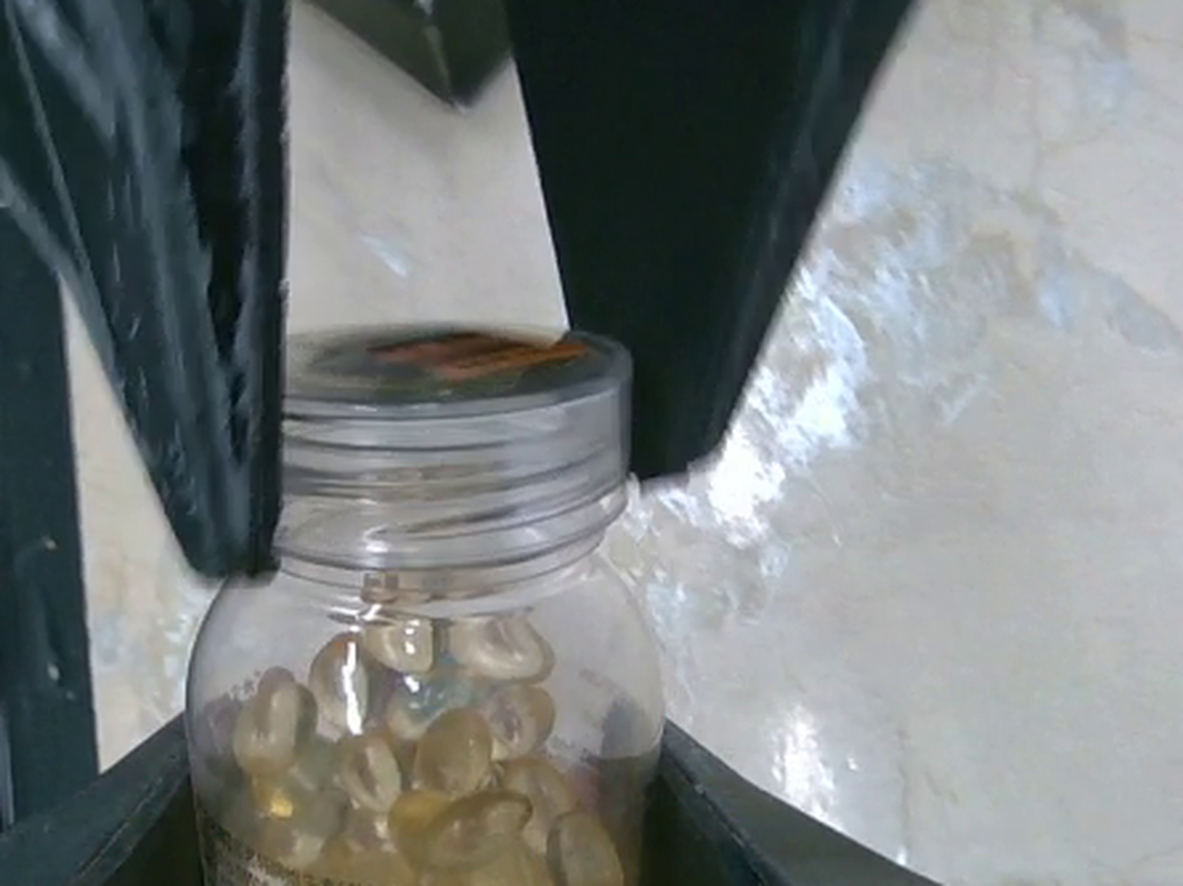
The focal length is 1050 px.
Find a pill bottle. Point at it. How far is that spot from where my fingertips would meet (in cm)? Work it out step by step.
Where the fingertips would meet: at (430, 720), depth ≈ 14.9 cm
Pill bottle: at (428, 704), depth ≈ 9.2 cm
Ahead = object depth - fingertip depth = 9.2 - 14.9 = -5.7 cm
Right of the fingertips ≈ 0.0 cm
Down from the fingertips ≈ -0.8 cm
Distance = √(ahead² + right² + down²) = √((-5.7)² + 0.0² + (-0.8)²) = 5.8 cm
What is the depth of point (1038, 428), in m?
0.29
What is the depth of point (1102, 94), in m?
0.31
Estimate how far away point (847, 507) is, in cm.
29.9
